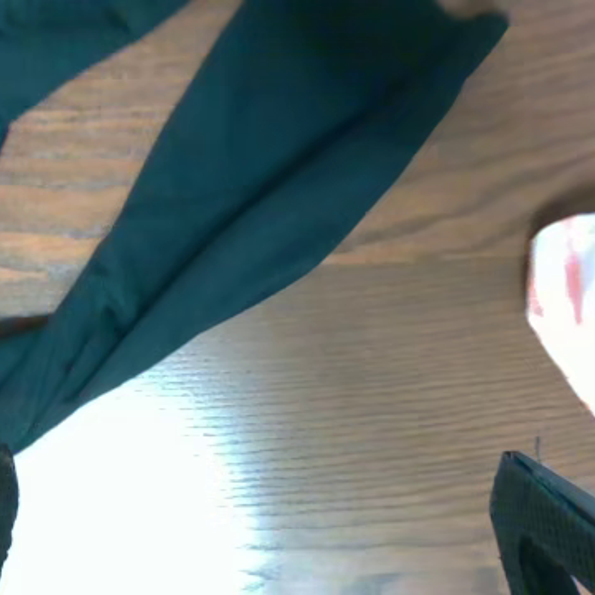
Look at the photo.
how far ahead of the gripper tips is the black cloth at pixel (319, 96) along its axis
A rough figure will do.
9 in

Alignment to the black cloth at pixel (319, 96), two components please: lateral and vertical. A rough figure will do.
1 in right, 2 in up

